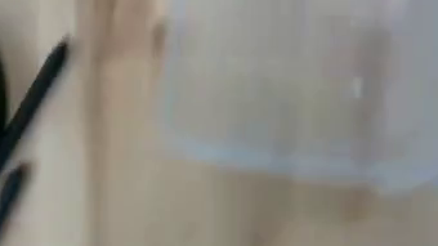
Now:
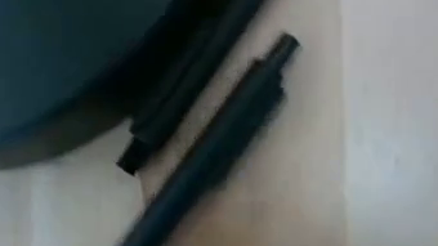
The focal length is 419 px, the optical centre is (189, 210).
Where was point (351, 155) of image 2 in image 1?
[47, 207]
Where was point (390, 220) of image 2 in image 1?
[57, 233]
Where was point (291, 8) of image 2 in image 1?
[32, 148]
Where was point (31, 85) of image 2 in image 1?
out of view
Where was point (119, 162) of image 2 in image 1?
out of view
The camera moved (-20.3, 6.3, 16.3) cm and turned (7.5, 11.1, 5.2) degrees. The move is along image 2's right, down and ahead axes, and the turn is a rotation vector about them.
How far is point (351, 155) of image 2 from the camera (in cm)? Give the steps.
In image 1: (47, 207)
Lens distortion: small
With the camera's turn undone = (47, 207) rotated by (-7.5, -11.1, -5.2) degrees = (-50, 283)
Parallax in x = -50 - 351 = -401 px
Pixels from centre = -50 - 189 = -239 px
Depth = (focal length * move right - pixels from centre * move ahead) / parallax = (419 * (-20.3) - (-239) * 16.3) / (-401) = (-8505.7 - (-3895.7)) / (-401) = -4610 / (-401) = 11.5 cm
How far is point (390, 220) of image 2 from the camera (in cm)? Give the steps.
In image 1: (57, 233)
Lens distortion: small
With the camera's turn undone = (57, 233) rotated by (-7.5, -11.1, -5.2) degrees = (-37, 310)
Parallax in x = -37 - 390 = -427 px
Pixels from centre = -37 - 189 = -226 px
Depth = (focal length * move right - pixels from centre * move ahead) / parallax = (419 * (-20.3) - (-226) * 16.3) / (-427) = (-8505.7 - (-3683.8)) / (-427) = -4821.9 / (-427) = 11.3 cm
